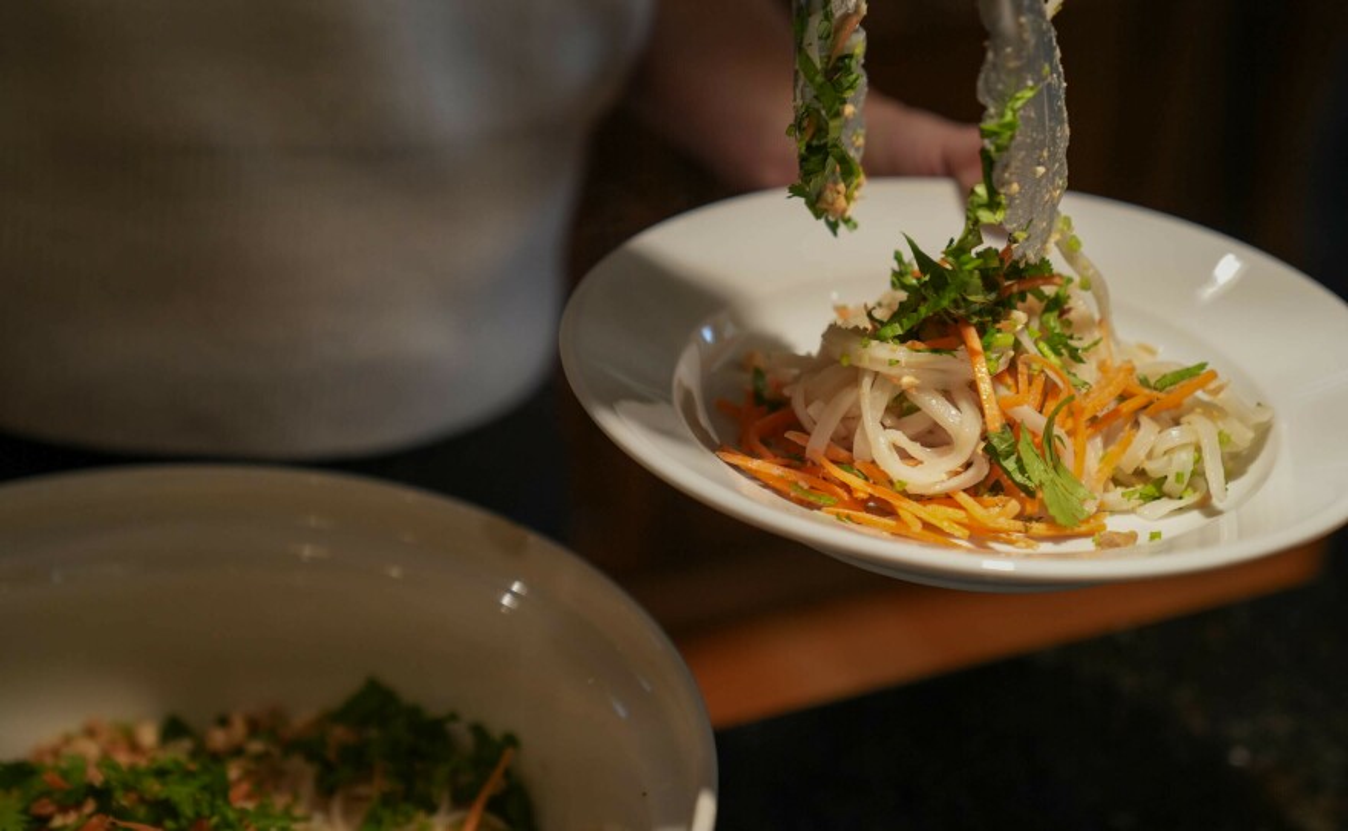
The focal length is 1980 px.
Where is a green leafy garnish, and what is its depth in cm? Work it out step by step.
Pixel: (1042, 471)
Edge pixels: (1004, 428), (1083, 518)
Span in the image = √((1083 − 1004)² + (518 − 428)²) = 120 px
Physical span ≈ 3.6 cm
Distance = focal length × physical span ÷ span in the image = 1980 × 3.6 ÷ 120 = 59.4 cm
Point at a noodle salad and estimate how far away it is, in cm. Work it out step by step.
Pixel: (990, 402)
Edge pixels: (719, 402), (1270, 416)
Span in the image = √((1270 − 719)² + (416 − 402)²) = 551 px
Physical span ≈ 17.2 cm
Distance = focal length × physical span ÷ span in the image = 1980 × 17.2 ÷ 551 = 61.8 cm
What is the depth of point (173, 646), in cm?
65.1
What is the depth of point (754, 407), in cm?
64.8
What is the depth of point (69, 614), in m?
0.64
